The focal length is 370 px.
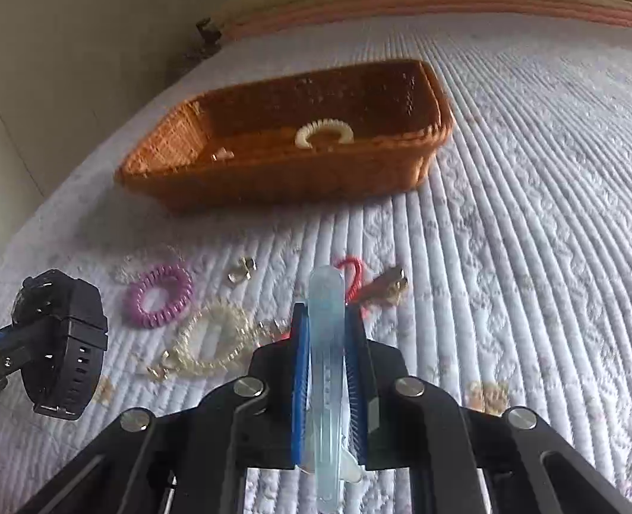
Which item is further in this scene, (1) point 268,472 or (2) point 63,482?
(1) point 268,472

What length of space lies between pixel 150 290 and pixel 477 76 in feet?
1.579

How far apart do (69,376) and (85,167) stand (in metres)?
0.505

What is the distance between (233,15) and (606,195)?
3.935ft

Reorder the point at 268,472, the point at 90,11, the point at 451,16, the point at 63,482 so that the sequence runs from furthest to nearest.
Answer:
the point at 90,11, the point at 451,16, the point at 268,472, the point at 63,482

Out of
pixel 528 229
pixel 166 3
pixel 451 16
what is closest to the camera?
pixel 528 229

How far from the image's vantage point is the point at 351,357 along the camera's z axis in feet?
0.306

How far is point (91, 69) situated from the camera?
1.143 meters

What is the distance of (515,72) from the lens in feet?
1.418

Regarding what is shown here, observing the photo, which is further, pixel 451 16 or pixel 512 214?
pixel 451 16

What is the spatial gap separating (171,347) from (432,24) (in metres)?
0.904

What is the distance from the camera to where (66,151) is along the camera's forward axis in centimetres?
109.9

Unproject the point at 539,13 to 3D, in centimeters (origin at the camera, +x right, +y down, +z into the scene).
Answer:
(68.4, -73.2, 78.3)

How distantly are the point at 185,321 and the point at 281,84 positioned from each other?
0.270 metres

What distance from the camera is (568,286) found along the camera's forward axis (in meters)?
0.183

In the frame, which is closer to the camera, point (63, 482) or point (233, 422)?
point (63, 482)

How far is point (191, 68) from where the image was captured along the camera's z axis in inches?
63.06

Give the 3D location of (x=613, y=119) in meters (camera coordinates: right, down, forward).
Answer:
(0.347, -0.154, 0.301)

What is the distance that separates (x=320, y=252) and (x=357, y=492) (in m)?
0.157

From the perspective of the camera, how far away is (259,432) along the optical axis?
7.3 cm

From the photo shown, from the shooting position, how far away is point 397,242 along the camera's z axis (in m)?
0.244

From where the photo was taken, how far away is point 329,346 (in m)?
0.108

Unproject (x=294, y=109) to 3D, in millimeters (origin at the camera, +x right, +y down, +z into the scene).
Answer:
(-24, -159, 377)
